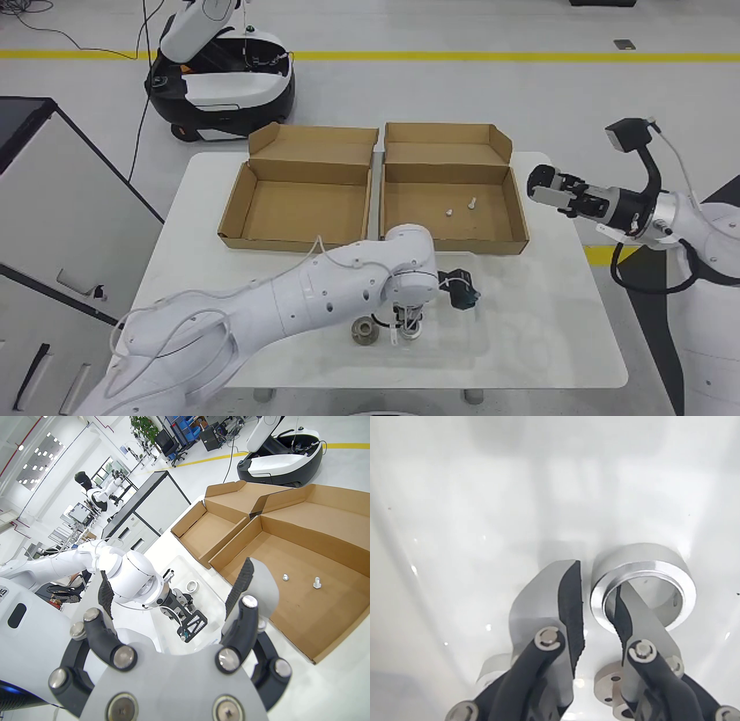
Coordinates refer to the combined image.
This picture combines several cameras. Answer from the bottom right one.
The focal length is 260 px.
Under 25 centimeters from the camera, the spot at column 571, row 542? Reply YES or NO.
YES
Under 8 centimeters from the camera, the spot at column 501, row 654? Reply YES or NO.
NO
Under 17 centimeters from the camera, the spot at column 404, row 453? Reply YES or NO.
YES
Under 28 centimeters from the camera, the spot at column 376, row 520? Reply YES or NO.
YES
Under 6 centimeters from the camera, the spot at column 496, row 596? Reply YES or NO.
NO
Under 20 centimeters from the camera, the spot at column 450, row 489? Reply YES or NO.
YES
